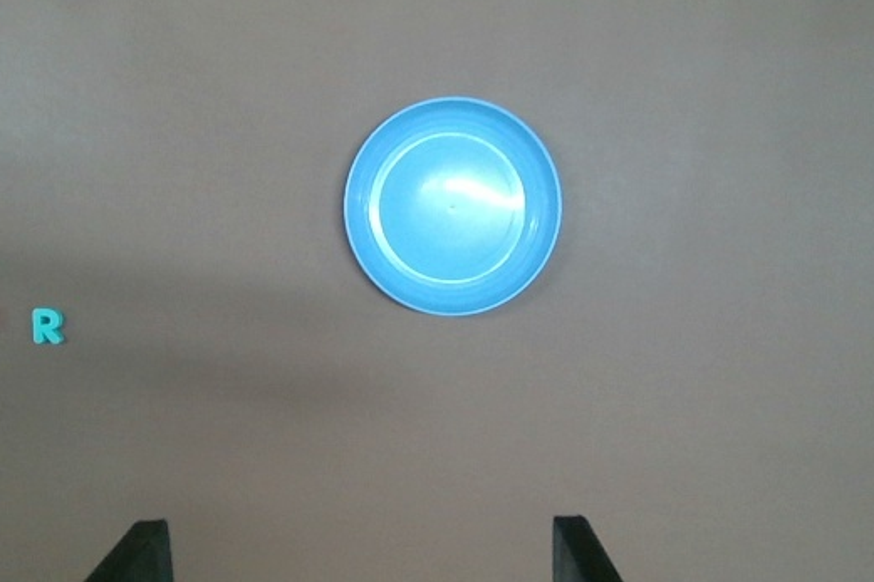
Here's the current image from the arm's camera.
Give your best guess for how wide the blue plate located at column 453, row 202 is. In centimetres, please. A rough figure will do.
About 20 centimetres.
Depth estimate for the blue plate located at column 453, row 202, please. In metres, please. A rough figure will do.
About 0.61 metres.
